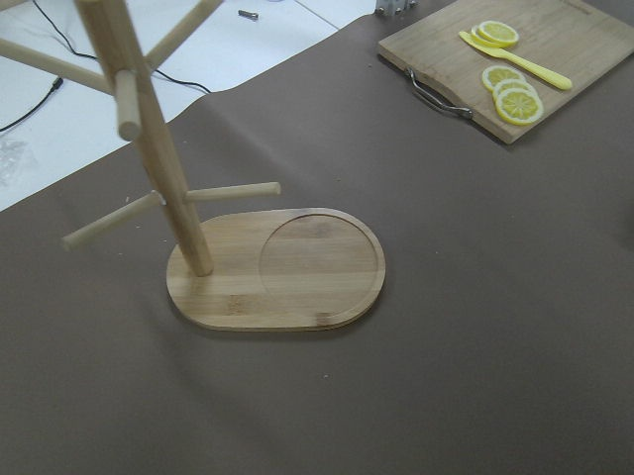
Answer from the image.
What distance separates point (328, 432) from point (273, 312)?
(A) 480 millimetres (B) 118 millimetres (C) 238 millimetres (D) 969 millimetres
B
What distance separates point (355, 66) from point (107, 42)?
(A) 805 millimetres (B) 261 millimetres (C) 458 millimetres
C
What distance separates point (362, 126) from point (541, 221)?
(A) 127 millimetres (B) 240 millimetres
B
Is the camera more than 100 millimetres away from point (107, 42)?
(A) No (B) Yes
B
